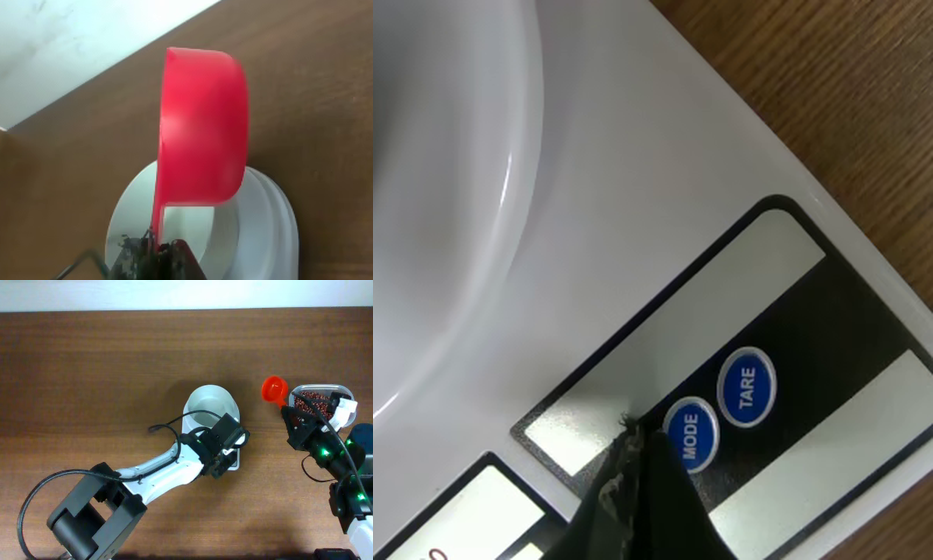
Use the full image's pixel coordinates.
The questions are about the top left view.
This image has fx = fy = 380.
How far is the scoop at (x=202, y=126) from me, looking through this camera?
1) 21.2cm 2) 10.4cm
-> 2) 10.4cm
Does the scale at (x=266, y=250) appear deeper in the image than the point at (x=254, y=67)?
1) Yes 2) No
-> 2) No
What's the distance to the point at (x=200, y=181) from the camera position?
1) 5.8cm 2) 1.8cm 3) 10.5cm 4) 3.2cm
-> 3) 10.5cm
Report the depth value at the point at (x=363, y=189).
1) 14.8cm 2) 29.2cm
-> 2) 29.2cm
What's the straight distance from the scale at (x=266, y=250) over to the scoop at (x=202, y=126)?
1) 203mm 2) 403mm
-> 1) 203mm
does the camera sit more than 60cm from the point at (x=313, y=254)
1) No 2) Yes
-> 1) No
